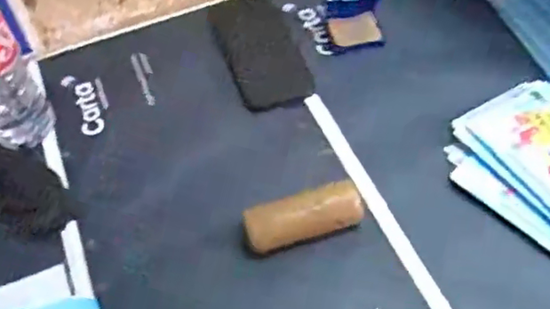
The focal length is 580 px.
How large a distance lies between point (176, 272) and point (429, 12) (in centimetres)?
48.1

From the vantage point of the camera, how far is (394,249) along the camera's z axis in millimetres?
541

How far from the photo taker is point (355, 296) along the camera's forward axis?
0.518 metres

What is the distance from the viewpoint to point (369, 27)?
69.1cm

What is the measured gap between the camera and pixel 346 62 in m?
0.696

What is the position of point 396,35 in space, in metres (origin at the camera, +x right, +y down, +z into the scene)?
(0.166, -0.163, 0.805)

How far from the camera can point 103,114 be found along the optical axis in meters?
0.662

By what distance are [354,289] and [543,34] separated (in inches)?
14.73

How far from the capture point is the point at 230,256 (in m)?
0.555

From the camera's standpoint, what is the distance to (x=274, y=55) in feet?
2.319

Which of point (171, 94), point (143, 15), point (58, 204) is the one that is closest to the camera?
point (58, 204)

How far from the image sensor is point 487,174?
58.2 cm

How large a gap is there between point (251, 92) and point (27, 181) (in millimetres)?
267

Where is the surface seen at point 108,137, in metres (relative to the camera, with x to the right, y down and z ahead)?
(-0.185, -0.019, 0.643)

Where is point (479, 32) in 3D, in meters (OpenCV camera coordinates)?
(0.257, -0.153, 0.748)

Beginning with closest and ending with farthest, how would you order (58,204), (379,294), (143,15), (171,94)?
1. (379,294)
2. (58,204)
3. (171,94)
4. (143,15)

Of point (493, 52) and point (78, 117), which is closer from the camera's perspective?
point (78, 117)

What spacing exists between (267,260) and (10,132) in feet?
1.058

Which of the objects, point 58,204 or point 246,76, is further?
point 246,76

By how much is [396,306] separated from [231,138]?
0.252 m

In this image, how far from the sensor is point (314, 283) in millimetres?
530

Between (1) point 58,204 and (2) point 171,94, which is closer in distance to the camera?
(1) point 58,204

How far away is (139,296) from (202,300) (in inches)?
2.26
